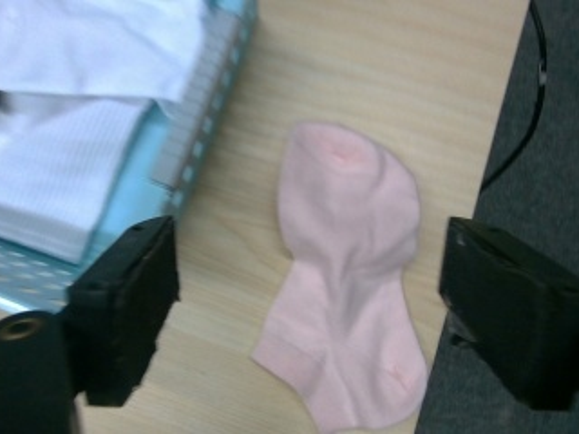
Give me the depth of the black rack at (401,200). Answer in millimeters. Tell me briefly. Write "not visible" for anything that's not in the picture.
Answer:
not visible
Estimate depth: the surface at (408,413). Answer in millimeters. Use a full sentence.
Answer:
From the viewpoint of this photo, the surface at (408,413) is 220 mm away.
how far away is the pink sock at (348,272) from the camera in this shot
Answer in millimeters. Tell me briefly. Write "not visible" for anything that's not in the picture.
Answer:
The pink sock at (348,272) sits 231 mm from the camera.
